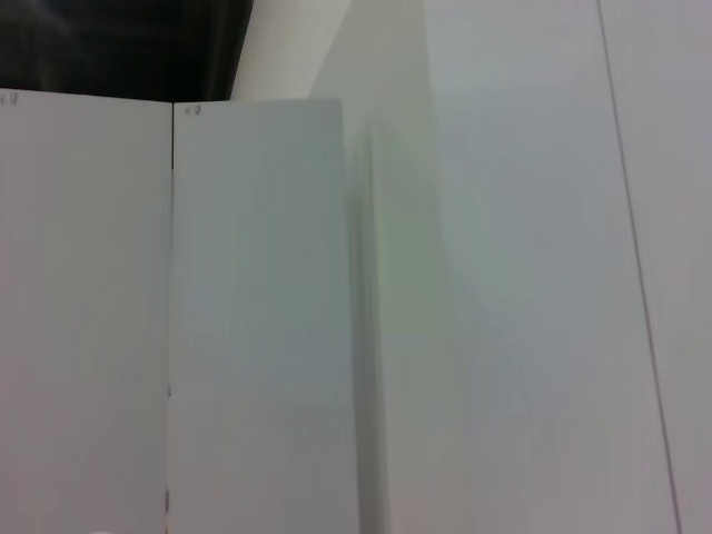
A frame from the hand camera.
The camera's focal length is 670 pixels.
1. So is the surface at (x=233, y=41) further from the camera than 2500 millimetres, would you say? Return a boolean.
true
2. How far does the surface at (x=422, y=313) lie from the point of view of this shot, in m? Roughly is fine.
Roughly 1.02 metres.
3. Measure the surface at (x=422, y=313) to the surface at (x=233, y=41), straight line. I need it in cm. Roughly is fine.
Just about 280 centimetres.
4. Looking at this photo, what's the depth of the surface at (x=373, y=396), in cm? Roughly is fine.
122 centimetres, roughly.
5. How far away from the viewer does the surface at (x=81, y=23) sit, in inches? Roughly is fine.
I'd say 167 inches.
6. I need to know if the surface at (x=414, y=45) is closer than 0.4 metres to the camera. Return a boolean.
false
